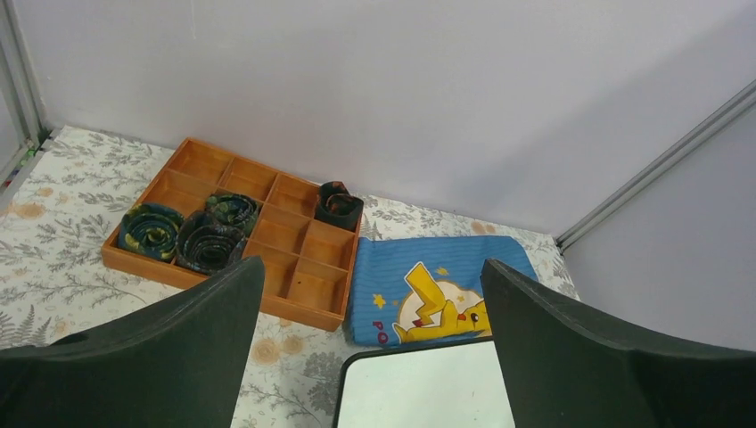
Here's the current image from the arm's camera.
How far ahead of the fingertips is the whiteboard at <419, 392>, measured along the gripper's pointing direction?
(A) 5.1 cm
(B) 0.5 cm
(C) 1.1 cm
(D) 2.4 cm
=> (A) 5.1 cm
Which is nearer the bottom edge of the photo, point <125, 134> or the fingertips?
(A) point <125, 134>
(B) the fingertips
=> (B) the fingertips
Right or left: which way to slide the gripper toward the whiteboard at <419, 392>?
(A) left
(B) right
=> (B) right
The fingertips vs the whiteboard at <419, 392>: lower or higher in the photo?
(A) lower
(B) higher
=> (B) higher
